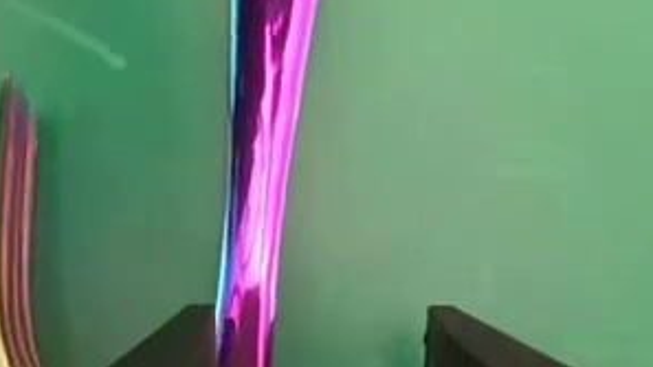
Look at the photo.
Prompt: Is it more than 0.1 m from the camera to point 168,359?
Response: No

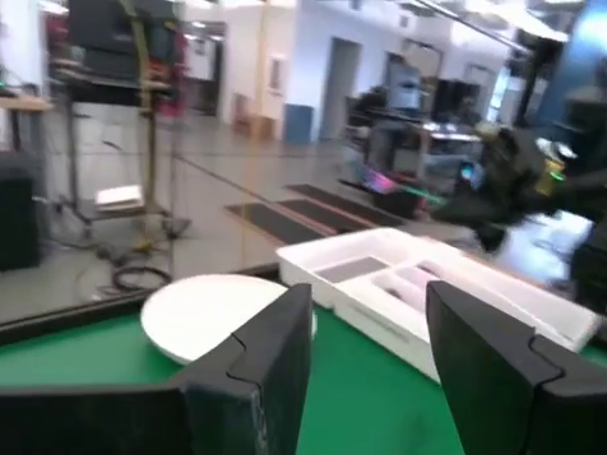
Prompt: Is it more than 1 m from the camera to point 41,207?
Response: Yes

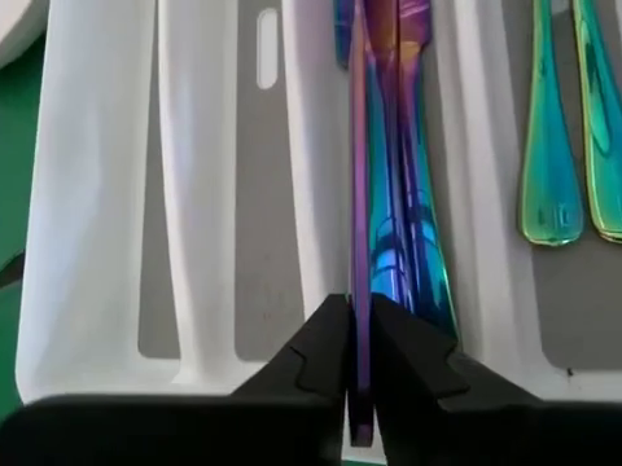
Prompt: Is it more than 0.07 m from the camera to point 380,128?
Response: Yes

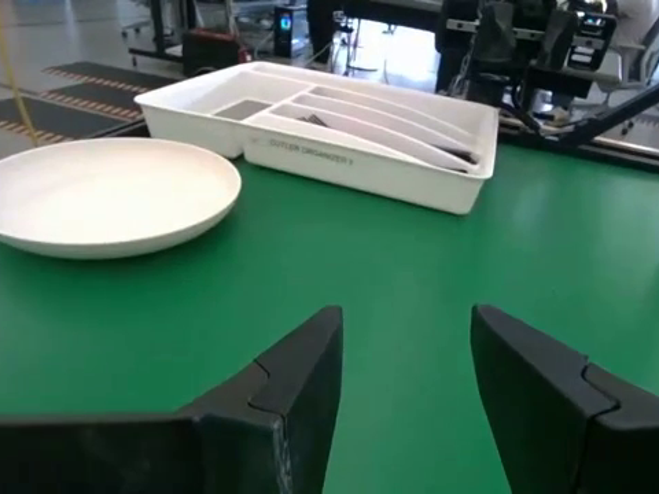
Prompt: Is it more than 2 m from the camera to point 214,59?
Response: Yes

